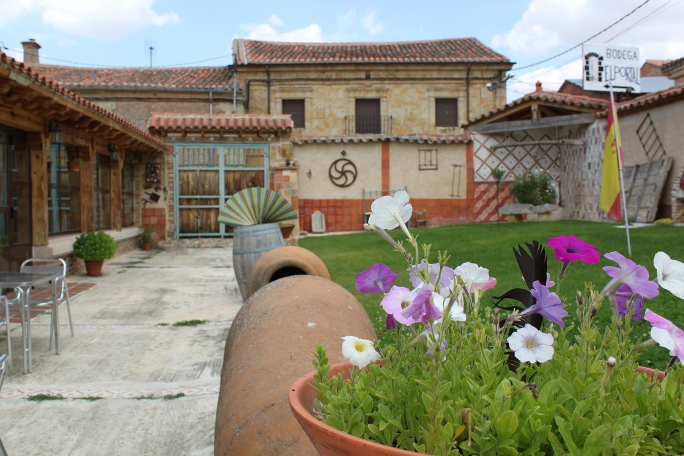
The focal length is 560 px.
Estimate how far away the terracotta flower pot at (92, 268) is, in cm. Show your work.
Edges: (84, 261), (104, 261)
Actual size ≈ 30.7 cm
Size in the image = 104 - 84 = 20 px
Distance from the camera = focal length × actual size / size in the image = 560 × 30.7 / 20 = 859.6 cm
